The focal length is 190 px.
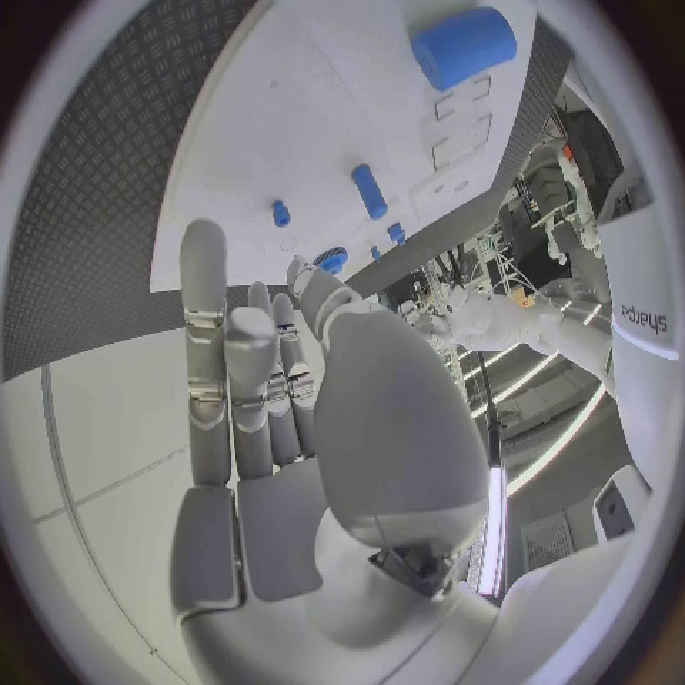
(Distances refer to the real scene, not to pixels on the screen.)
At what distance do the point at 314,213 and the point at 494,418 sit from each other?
2.751 ft

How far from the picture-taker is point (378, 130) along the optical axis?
11.2 centimetres

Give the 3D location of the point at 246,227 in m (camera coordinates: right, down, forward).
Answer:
(-0.080, -0.082, 0.148)

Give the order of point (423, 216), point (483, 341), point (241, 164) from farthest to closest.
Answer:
point (483, 341), point (423, 216), point (241, 164)

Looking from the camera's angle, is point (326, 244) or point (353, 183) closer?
point (353, 183)

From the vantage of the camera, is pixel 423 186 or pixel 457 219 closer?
pixel 423 186

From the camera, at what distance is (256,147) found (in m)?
0.088

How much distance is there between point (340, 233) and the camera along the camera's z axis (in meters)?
0.240

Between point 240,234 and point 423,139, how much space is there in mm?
185

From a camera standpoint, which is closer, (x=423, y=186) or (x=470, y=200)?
(x=423, y=186)

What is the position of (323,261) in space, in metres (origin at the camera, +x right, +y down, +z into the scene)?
(-0.019, -0.096, 0.274)

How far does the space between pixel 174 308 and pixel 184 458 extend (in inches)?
36.99

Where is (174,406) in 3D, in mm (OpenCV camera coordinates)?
(-844, 267, 766)

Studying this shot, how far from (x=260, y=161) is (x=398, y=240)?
254 mm

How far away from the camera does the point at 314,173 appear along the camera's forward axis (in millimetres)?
130

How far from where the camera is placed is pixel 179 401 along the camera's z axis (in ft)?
2.589

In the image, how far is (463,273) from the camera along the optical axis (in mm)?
695

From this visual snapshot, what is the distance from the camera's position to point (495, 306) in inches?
13.23

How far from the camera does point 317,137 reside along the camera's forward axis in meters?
0.101

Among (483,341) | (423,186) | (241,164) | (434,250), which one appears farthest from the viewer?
(434,250)

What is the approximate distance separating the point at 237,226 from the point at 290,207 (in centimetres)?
4.9

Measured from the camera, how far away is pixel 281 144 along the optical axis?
95 millimetres

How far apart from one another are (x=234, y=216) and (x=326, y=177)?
80 millimetres
